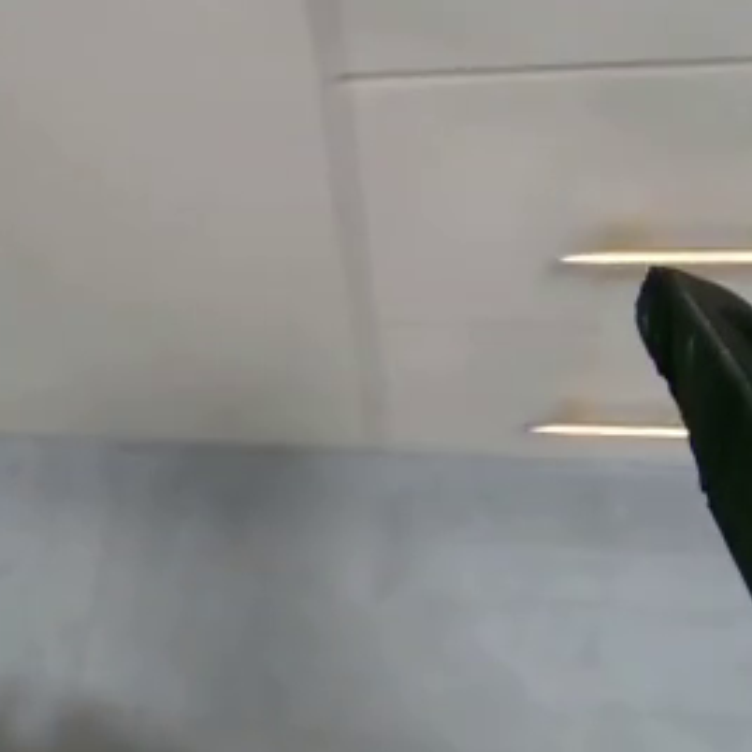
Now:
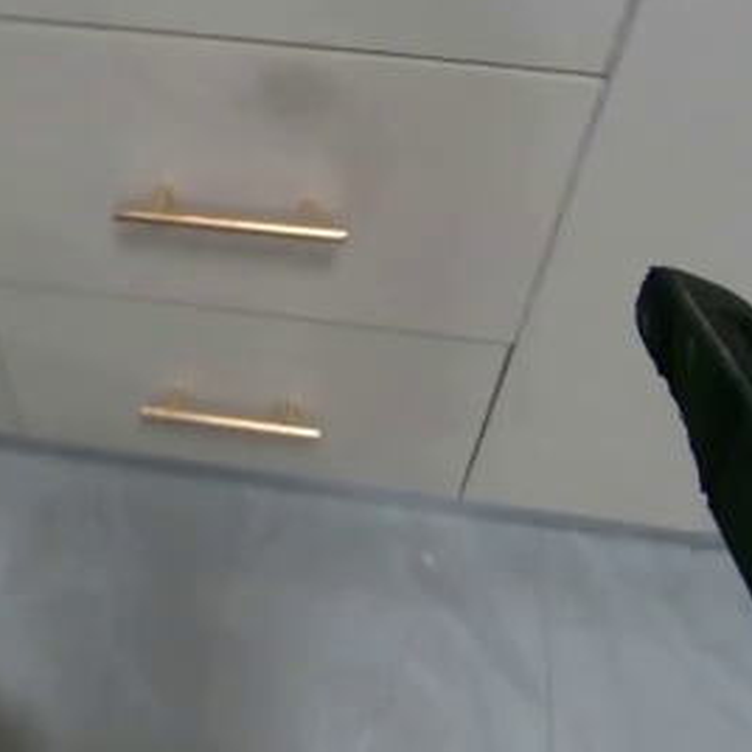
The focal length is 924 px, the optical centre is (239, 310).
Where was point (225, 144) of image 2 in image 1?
[716, 169]
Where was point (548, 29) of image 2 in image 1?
out of view
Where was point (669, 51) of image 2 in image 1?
out of view
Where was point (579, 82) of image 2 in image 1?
out of view
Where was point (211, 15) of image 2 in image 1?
[745, 41]
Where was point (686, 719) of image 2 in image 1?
out of view
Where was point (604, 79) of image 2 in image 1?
out of view
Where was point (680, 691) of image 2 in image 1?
out of view
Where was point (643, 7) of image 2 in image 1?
out of view
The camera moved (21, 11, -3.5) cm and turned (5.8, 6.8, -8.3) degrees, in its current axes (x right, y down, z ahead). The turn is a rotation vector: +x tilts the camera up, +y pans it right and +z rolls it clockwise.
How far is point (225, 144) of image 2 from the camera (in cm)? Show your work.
Same point in image 1: (716, 169)
Lens distortion: small
With the camera's turn undone = (716, 169) rotated by (-5.8, -6.8, 8.3) degrees = (590, 327)
Parallax in x = 590 - 225 = 365 px
Pixels from centre = 590 - 239 = 351 px
Depth = (focal length * move right - pixels from centre * move ahead) / parallax = (924 * 21 - 351 * (-3.5)) / 365 = (19404 - (-1228.5)) / 365 = 20632.5 / 365 = 56.5 cm
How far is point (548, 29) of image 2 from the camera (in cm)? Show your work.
Same point in image 1: out of view, so can't triangulate
Estimated depth ~ 47.6 cm
